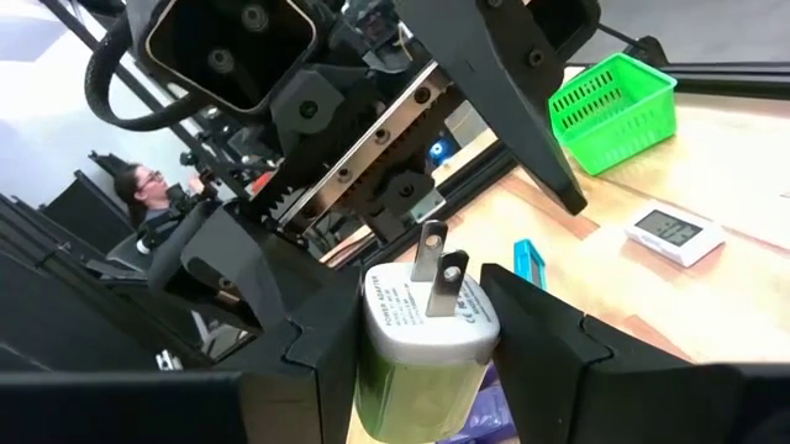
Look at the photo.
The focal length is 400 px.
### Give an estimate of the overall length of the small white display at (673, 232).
2.4 inches.

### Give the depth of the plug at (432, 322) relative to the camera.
3.5 inches.

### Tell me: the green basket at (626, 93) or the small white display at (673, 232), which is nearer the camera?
The small white display.

